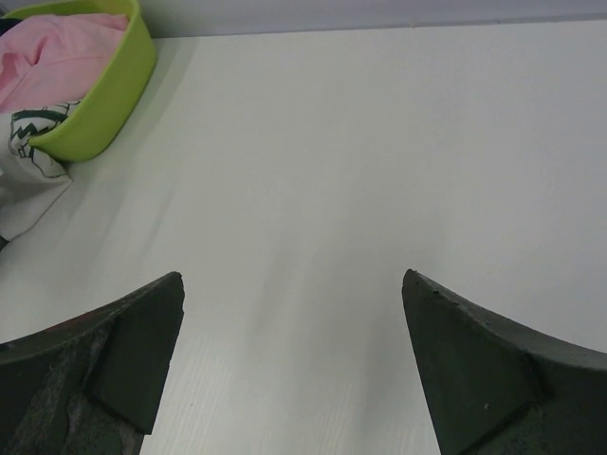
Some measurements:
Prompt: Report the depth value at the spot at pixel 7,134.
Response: 18.2 in

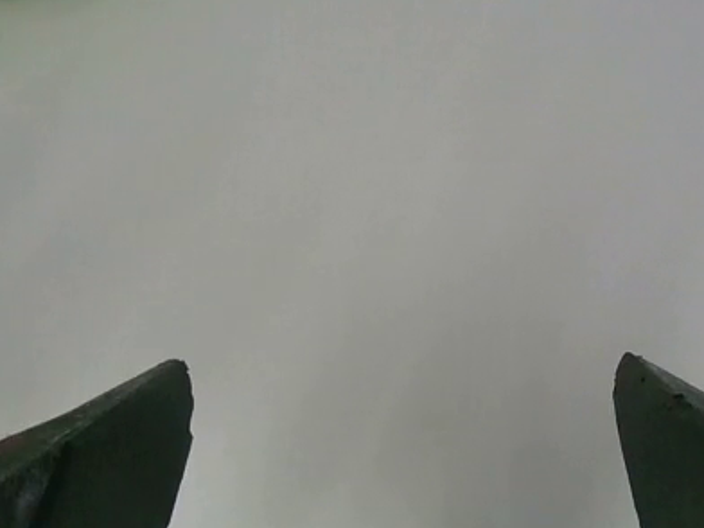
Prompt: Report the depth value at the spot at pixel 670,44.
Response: 14.5 in

